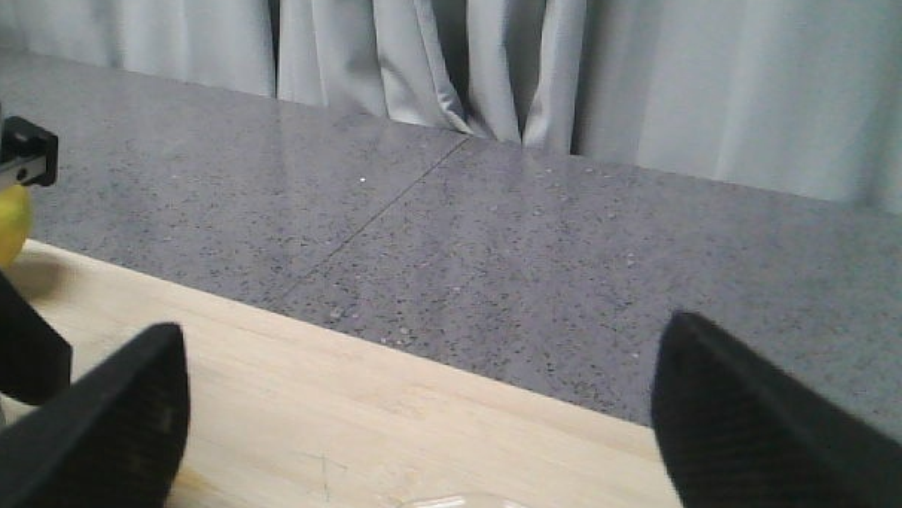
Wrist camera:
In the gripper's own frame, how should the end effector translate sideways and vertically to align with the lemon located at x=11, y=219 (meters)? left by 0.180 meters, then down by 0.061 meters
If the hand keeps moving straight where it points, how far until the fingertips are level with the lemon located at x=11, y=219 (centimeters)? 19.4 centimeters
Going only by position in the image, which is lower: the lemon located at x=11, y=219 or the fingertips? the fingertips
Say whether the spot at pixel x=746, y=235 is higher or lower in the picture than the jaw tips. higher
